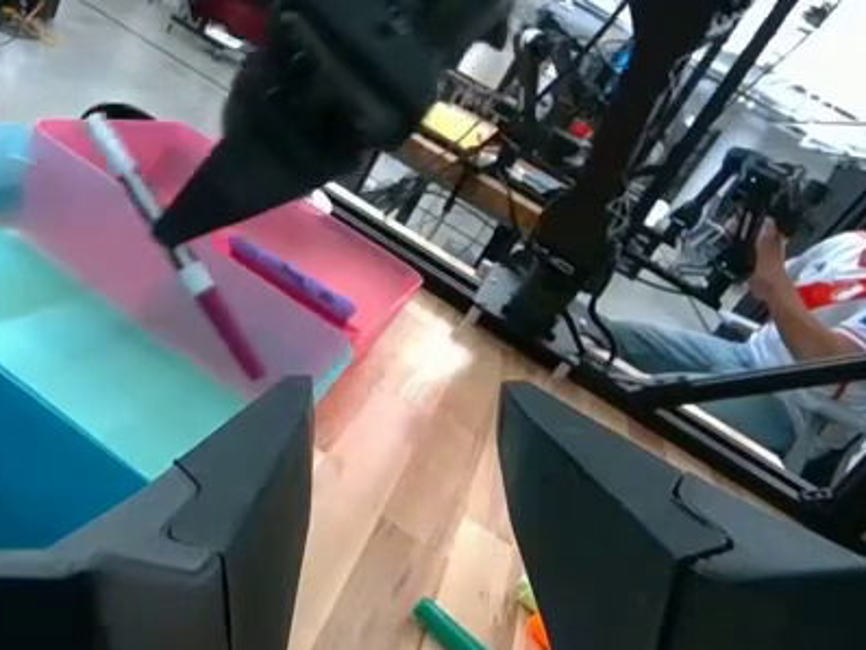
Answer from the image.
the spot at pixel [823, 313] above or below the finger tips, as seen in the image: above
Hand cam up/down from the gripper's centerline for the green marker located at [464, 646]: down
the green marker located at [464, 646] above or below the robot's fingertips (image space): below
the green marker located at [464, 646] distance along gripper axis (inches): 5.9
